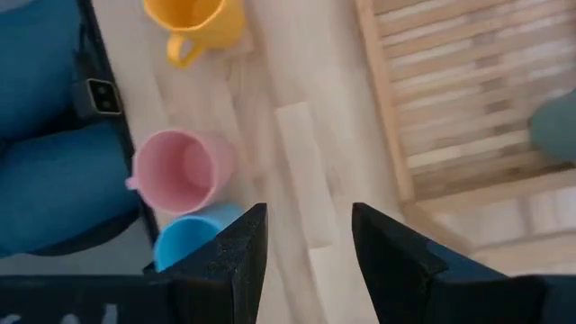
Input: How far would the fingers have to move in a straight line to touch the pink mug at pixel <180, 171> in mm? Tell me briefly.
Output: That's about 300 millimetres.
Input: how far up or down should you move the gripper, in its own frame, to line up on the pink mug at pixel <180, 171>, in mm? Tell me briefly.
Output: Shift 82 millimetres down.
